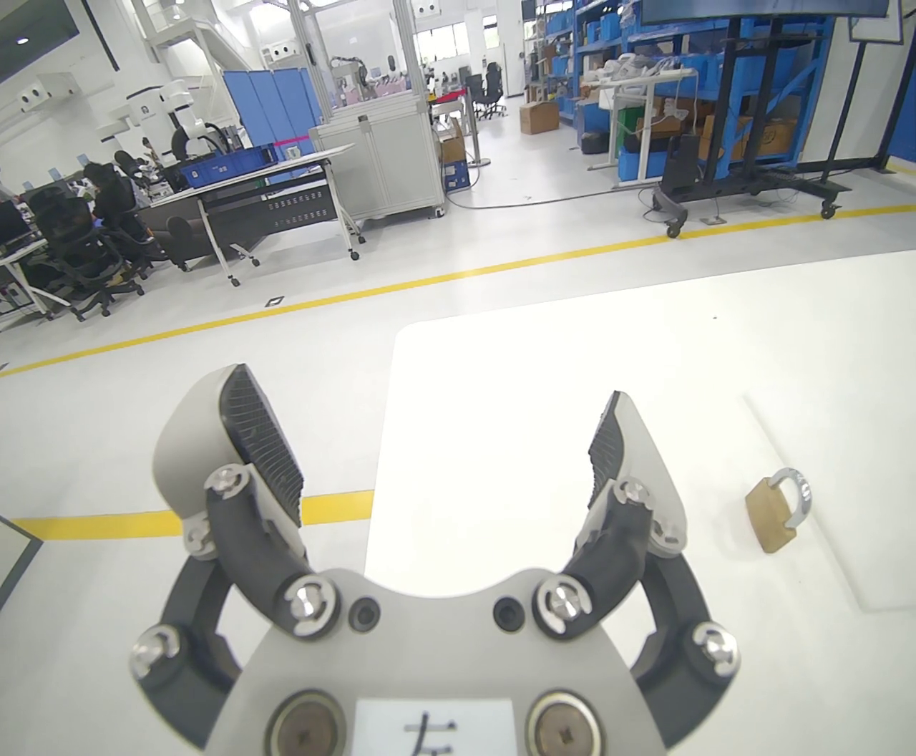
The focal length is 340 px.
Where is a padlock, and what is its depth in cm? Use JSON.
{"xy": [776, 510], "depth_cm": 22.3}
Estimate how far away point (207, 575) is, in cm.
7.0
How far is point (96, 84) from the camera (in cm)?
325.8
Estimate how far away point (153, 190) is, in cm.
284.8
